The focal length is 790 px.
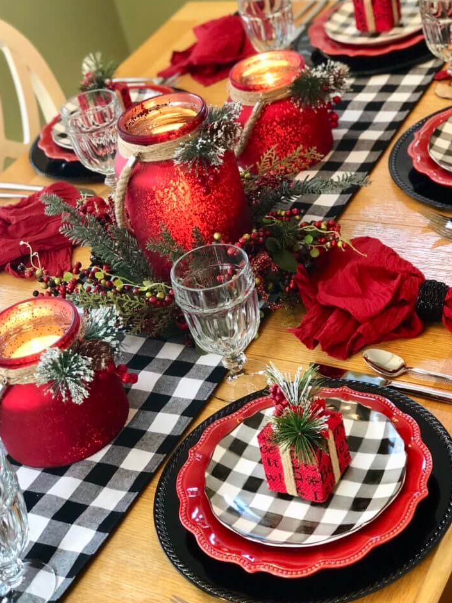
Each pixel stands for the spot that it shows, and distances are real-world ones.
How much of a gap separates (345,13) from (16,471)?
3.82 ft

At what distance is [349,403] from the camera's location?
2.56 feet

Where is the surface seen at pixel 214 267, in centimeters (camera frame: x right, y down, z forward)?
(-1, -4, 87)

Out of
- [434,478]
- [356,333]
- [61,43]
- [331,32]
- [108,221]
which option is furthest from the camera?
[61,43]

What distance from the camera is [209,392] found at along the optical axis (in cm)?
89

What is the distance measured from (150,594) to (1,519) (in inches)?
5.7

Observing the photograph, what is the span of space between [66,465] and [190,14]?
1.41 metres

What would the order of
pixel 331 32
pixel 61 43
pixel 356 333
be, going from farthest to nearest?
pixel 61 43 → pixel 331 32 → pixel 356 333

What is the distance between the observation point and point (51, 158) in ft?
4.71

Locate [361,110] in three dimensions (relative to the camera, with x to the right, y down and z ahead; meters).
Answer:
(0.23, -0.33, 1.37)

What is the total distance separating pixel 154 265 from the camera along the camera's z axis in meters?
0.99

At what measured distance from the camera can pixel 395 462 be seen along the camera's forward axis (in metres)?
0.70

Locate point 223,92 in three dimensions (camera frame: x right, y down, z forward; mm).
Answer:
(-5, -410, 1548)

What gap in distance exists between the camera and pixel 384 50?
1477 millimetres

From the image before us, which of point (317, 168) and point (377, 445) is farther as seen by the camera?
point (317, 168)

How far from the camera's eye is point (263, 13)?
58.6 inches

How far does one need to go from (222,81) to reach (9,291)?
67 cm

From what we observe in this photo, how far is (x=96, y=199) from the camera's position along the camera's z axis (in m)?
1.15

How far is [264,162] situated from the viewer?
43.5 inches

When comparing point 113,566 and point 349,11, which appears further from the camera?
point 349,11

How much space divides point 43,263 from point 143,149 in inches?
13.4

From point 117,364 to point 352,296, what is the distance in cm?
29

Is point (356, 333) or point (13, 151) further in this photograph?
point (13, 151)
